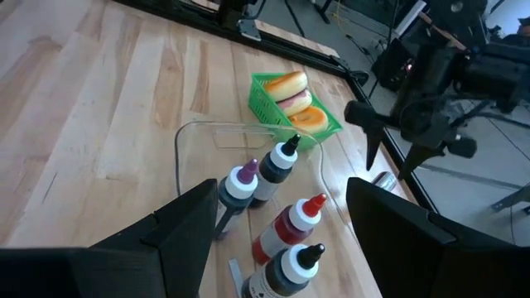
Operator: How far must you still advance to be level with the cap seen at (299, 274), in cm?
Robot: 6.7 cm
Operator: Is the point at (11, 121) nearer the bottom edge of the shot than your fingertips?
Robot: no
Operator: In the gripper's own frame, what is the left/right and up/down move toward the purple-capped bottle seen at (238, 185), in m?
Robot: left by 0.033 m, down by 0.060 m
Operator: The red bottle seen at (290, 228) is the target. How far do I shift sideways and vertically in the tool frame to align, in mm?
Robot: right by 14 mm, down by 106 mm
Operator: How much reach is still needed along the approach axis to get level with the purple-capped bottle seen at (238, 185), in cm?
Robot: 11.6 cm
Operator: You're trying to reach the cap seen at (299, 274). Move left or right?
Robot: right
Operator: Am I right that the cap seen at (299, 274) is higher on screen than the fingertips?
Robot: no
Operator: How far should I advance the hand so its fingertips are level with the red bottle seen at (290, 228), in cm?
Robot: 11.5 cm
